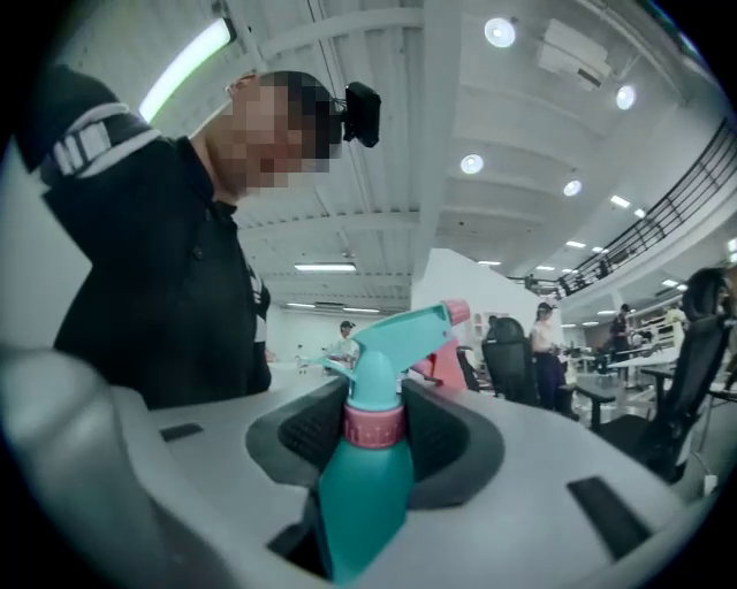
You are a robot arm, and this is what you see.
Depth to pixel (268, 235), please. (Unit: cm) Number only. 236.6
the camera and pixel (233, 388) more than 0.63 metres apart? No
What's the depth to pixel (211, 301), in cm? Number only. 22.9
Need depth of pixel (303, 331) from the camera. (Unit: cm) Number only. 541.3
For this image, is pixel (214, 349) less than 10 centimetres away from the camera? No
